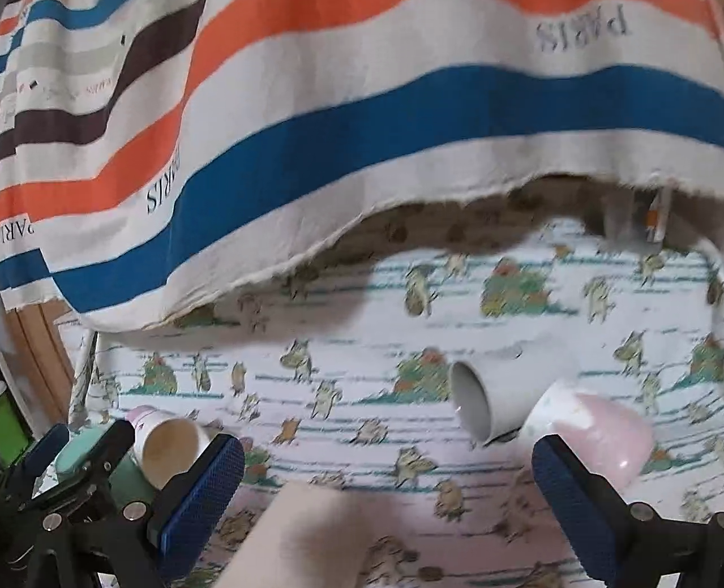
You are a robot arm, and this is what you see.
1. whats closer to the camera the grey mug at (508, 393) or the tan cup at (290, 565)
the tan cup
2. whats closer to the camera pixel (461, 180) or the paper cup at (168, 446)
pixel (461, 180)
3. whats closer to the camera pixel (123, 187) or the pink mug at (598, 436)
the pink mug at (598, 436)
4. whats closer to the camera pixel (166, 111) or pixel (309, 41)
pixel (309, 41)
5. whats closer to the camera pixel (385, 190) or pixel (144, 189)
pixel (385, 190)
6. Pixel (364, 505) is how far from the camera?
0.246 m
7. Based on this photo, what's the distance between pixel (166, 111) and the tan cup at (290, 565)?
0.449 m
